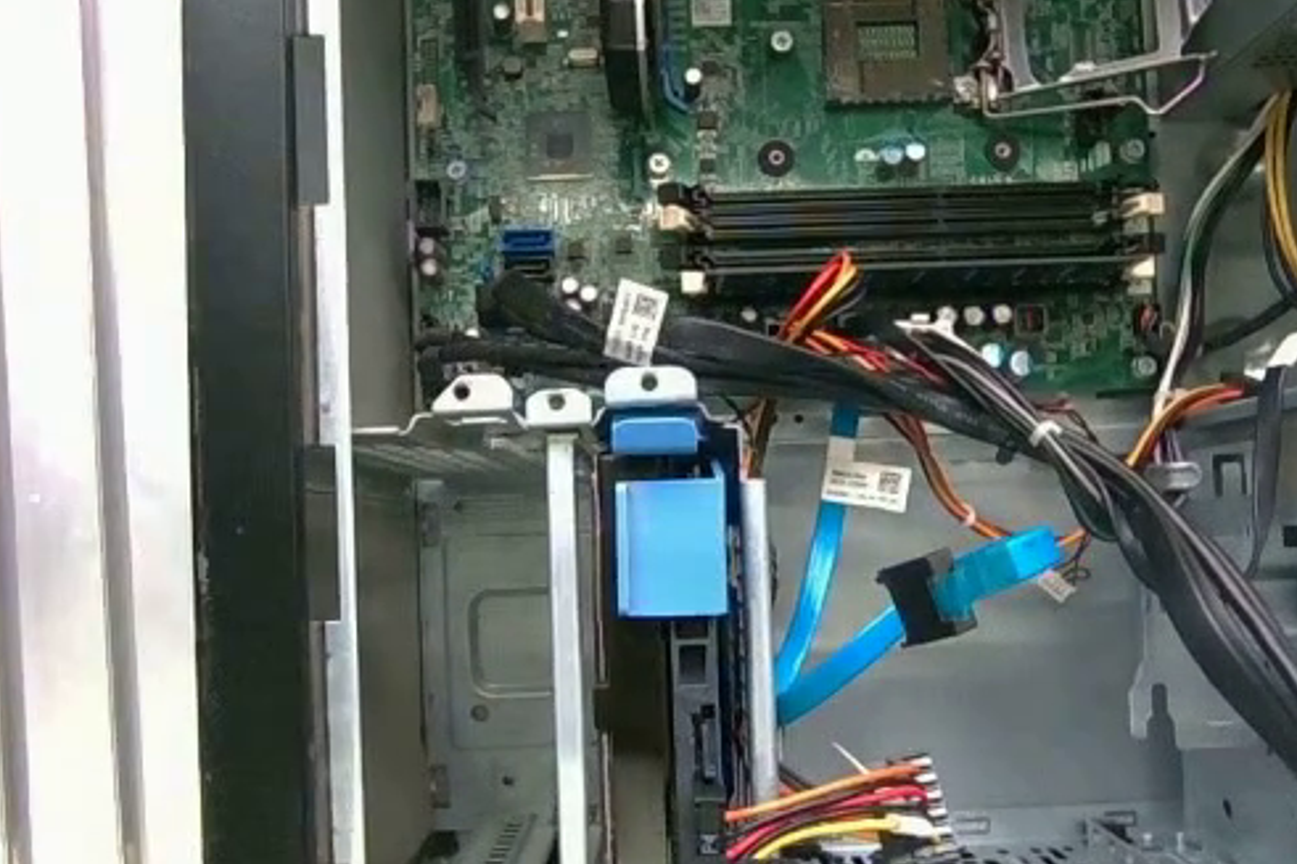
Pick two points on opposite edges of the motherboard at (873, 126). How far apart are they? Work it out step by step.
Real span ~ 24.2 cm
Edges: (416, 126), (1147, 126)
Span in pixels = 1147 - 416 = 731 px
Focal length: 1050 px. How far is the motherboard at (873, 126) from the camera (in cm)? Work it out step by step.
Distance from the camera = focal length * real span / span in pixels = 1050 * 24.2 / 731 = 34.8 cm
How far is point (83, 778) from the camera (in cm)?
35.8
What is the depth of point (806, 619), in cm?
29.2
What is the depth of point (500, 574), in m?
0.35
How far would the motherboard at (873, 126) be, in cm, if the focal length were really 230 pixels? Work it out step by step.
Distance from the camera = focal length * real span / span in pixels = 230 * 24.2 / 731 = 7.6 cm
